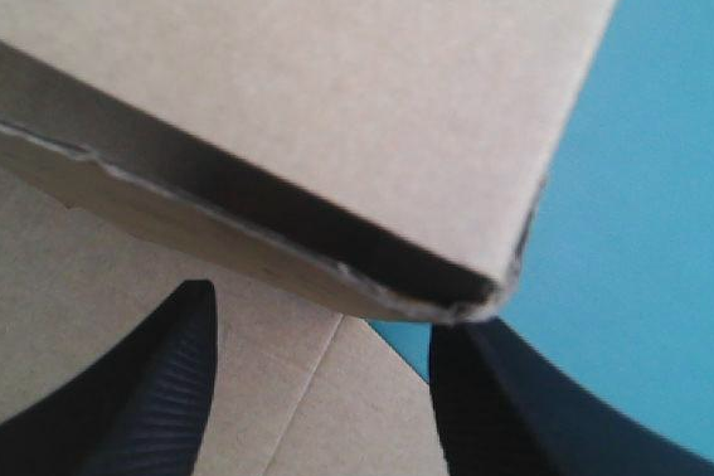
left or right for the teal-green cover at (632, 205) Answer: right
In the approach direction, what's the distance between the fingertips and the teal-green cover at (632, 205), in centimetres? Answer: 14.8 centimetres
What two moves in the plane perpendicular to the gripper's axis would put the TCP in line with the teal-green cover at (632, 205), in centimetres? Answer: right by 13.7 centimetres / down by 4.2 centimetres
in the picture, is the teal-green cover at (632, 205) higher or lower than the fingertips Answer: higher
